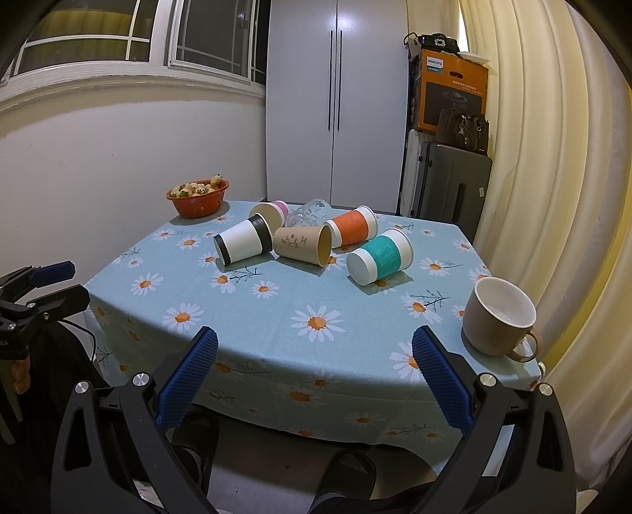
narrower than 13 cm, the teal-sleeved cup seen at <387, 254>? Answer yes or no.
Yes
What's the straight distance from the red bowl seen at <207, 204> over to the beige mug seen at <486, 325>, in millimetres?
Approx. 638 mm
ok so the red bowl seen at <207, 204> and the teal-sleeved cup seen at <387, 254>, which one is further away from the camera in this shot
The red bowl
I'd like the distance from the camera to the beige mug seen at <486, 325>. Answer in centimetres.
Approx. 21.8 cm
